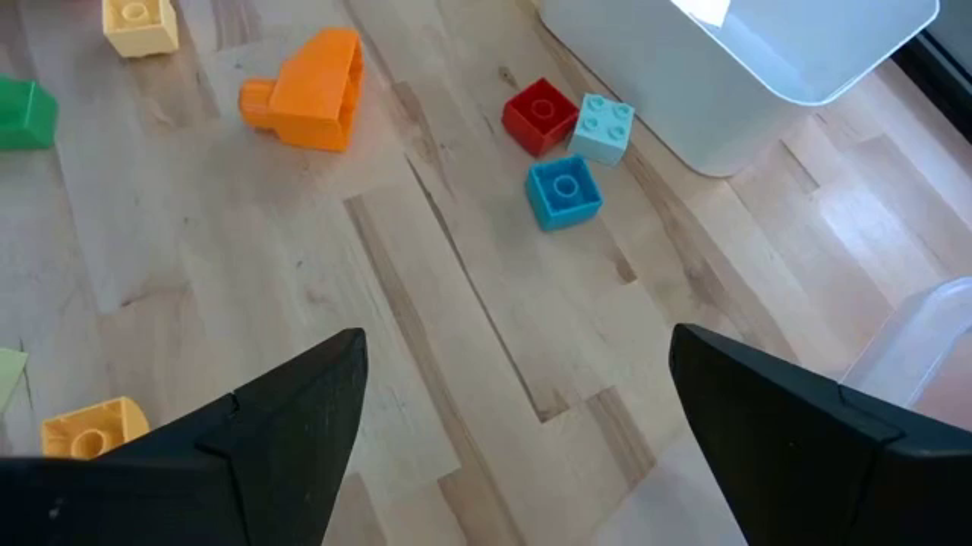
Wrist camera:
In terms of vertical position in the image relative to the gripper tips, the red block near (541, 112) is further up.
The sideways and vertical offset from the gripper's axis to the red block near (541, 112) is 2.3 centimeters to the right and 4.0 centimeters up.
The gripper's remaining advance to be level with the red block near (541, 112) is 21.0 centimeters.
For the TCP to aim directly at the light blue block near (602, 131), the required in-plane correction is 5.8 centimeters to the right and 3.1 centimeters up.
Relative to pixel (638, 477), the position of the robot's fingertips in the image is higher.
